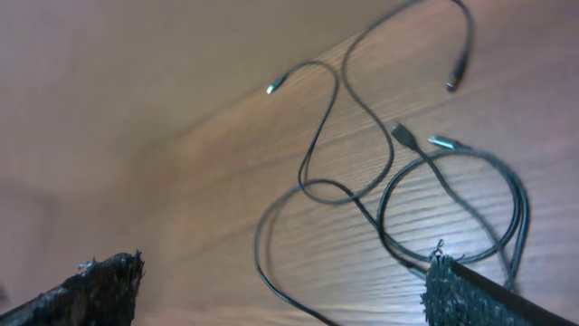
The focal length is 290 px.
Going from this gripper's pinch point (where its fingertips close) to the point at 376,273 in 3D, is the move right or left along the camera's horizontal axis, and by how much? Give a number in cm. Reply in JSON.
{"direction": "right", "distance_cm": 9.6}

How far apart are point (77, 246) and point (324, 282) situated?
82.1 cm

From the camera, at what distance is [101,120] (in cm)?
64.6

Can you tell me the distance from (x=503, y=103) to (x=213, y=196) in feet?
1.434

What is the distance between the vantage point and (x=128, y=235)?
2.210 feet

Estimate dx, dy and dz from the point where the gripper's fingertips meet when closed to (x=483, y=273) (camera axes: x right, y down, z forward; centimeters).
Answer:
(17.4, 6.3, 16.2)

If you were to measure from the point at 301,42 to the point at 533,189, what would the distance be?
0.355 metres

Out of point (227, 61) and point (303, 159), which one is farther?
point (227, 61)

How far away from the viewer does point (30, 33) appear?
44.9cm

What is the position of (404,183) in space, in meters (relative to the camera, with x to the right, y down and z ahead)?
(0.131, 0.024, 0.326)

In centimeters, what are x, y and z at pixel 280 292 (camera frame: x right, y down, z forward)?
(-0.8, 16.7, 37.6)

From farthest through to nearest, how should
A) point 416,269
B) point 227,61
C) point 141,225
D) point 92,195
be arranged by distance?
point 92,195 → point 141,225 → point 227,61 → point 416,269

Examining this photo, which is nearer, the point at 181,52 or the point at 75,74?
the point at 181,52

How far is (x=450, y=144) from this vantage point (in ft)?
1.014

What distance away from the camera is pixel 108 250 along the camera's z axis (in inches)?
27.94

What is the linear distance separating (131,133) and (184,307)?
16.69 inches

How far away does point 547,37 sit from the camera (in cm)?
28.8

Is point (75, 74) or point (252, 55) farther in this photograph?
point (75, 74)

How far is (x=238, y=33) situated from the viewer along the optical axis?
17.70 inches

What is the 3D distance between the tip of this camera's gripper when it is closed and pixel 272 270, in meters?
0.321

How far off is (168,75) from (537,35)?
52.2 cm

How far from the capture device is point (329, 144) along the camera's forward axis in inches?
16.06

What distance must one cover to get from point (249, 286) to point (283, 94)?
308mm

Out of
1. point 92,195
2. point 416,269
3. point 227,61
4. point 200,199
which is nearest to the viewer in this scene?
point 416,269

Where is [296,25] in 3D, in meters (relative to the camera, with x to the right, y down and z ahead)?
(0.014, -0.203, 0.437)

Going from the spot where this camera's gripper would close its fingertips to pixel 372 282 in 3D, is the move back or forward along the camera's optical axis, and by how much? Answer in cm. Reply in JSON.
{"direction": "forward", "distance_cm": 21.7}

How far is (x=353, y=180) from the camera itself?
36.6 centimetres
